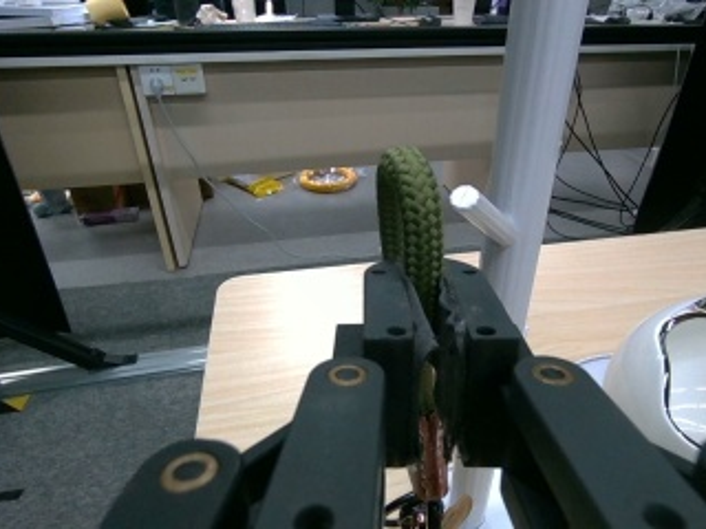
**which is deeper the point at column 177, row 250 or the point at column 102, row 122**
The point at column 177, row 250.

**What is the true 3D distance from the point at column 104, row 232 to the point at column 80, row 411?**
Roughly 1.00m.

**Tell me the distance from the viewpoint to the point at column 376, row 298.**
Roughly 0.09m.

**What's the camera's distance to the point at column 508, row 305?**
Roughly 0.16m.

